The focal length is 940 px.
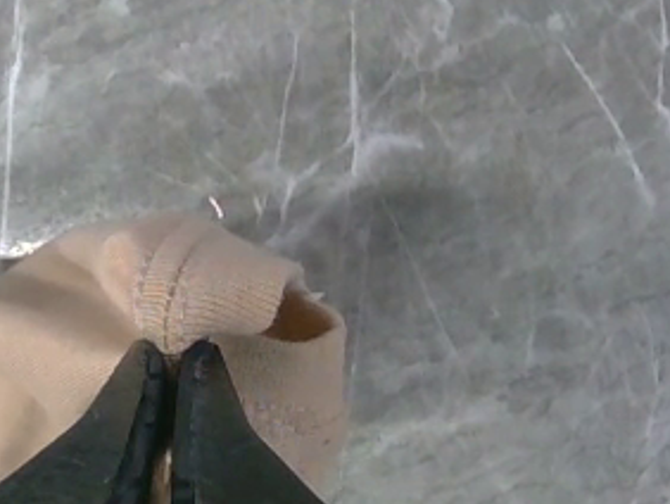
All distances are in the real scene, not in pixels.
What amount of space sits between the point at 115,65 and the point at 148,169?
3.7cm

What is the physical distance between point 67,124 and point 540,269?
0.162 metres

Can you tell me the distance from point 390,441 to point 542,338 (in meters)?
0.058

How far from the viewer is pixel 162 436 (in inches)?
4.27

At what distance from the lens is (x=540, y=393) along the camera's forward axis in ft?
1.006

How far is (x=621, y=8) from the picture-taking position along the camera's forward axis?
30.1cm

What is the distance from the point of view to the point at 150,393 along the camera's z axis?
11.6 centimetres

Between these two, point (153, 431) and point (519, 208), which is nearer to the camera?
point (153, 431)

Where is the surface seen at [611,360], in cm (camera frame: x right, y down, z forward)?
(8.5, 3.4, 30.5)

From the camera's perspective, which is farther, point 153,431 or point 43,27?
point 43,27

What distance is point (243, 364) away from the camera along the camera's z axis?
0.561 feet

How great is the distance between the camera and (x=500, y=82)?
11.93 inches

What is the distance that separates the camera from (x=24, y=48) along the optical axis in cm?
30.9

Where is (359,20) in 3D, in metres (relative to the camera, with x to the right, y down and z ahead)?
(0.007, -0.075, 0.304)

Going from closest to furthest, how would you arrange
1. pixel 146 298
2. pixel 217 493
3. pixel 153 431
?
pixel 217 493 < pixel 153 431 < pixel 146 298

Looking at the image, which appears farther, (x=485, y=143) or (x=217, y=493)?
(x=485, y=143)

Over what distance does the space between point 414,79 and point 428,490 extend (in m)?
0.132

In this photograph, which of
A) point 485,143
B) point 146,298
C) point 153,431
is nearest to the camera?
point 153,431

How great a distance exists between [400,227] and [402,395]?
0.055m

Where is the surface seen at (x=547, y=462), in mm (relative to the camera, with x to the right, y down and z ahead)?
(66, 67, 307)

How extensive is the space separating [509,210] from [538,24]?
0.192ft

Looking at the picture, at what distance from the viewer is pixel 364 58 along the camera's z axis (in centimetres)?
30.4

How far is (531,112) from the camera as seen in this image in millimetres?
303
